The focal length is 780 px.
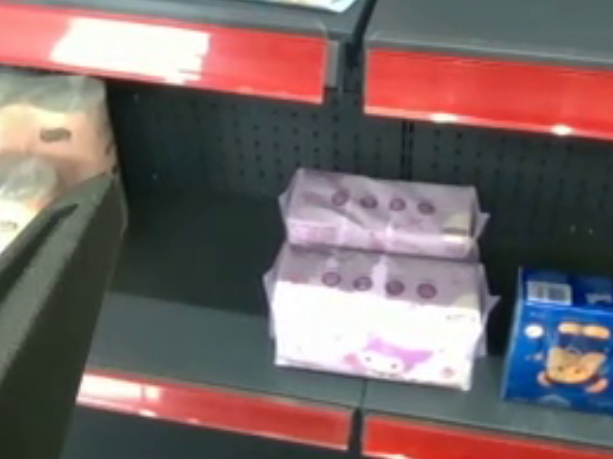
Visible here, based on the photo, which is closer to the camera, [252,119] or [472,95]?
[472,95]

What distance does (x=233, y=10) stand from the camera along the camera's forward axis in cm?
49.2

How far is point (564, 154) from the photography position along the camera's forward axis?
838 millimetres

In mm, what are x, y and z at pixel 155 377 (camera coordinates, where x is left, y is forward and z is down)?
(147, 769, 146)

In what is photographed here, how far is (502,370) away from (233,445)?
0.47 meters

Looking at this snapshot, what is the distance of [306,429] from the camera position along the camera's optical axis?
0.75 m

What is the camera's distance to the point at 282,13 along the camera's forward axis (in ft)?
1.61

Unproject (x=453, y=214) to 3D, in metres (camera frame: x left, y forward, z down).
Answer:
(-0.153, 0.799, -0.014)

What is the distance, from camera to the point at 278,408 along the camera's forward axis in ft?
2.46

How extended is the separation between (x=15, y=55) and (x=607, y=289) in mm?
512

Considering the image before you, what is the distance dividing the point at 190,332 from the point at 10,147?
0.840 feet

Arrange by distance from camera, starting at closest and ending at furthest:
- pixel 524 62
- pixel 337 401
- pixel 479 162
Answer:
pixel 524 62, pixel 337 401, pixel 479 162

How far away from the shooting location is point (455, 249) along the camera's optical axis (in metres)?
0.78

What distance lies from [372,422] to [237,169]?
0.37m

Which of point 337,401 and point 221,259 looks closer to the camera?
point 337,401

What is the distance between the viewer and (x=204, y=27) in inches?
19.24

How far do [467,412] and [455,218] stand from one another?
196 millimetres

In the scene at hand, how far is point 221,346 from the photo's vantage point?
797 millimetres

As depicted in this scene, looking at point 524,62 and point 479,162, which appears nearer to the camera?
point 524,62

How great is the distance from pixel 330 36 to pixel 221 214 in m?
0.49

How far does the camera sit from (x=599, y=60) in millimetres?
447

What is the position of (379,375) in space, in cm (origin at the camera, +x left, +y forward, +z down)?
(-7.2, 75.5, 14.4)

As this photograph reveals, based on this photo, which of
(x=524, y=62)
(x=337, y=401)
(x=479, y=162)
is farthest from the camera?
(x=479, y=162)
